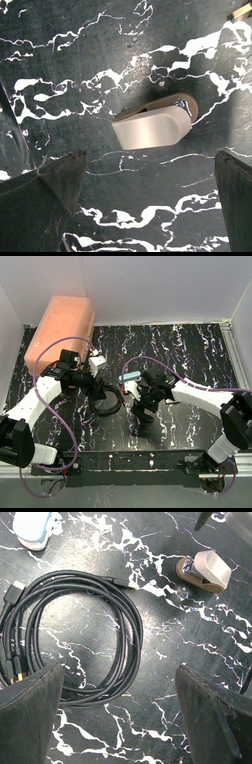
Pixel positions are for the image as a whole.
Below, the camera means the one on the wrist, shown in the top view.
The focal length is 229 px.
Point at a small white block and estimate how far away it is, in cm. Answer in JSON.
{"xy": [153, 126], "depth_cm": 14.6}
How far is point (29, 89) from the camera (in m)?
0.203
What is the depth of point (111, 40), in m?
0.178
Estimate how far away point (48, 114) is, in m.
0.209
